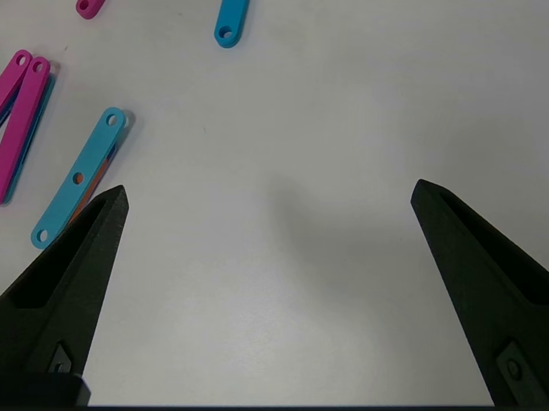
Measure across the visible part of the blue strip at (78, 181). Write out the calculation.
Physical span ≈ 11.7 cm
Endpoints: (39, 247), (121, 111)
Apparent span = √((121 − 39)² + (247 − 111)²) = 159 px
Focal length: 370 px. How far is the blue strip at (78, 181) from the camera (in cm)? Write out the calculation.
Depth = focal length × physical span ÷ apparent span = 370 × 11.7 ÷ 159 = 27.2 cm
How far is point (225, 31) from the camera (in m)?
0.270
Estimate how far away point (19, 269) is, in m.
0.288
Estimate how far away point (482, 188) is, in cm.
21.3
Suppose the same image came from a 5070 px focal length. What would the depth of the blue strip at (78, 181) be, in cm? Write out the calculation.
Depth = focal length × physical span ÷ apparent span = 5070 × 11.7 ÷ 159 = 373.1 cm
